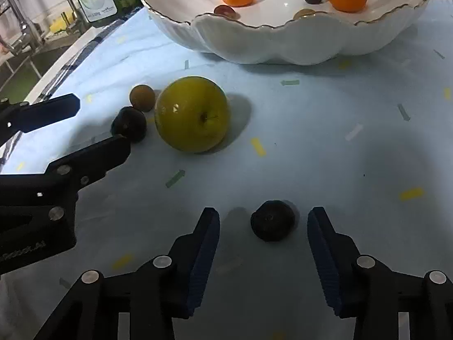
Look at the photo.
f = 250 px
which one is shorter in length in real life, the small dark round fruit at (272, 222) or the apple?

small dark round fruit

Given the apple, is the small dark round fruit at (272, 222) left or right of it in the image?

right

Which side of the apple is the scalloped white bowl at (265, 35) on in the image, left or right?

right

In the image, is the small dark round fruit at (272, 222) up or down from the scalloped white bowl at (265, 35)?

down

